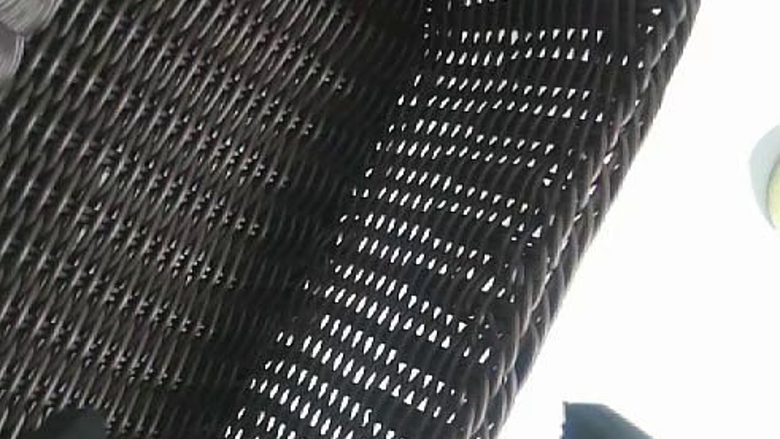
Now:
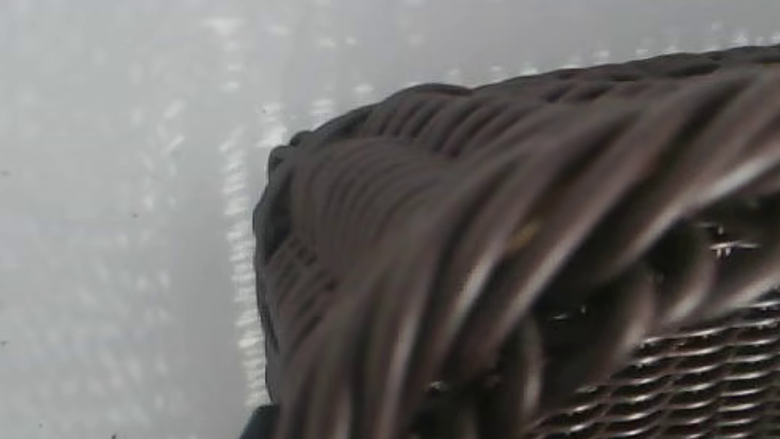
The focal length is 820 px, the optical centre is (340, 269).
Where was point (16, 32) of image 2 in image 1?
out of view
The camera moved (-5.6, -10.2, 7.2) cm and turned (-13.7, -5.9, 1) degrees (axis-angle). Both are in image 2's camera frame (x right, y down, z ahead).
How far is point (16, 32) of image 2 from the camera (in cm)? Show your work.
In image 1: out of view, so can't triangulate
Estimated depth ≈ 13.9 cm
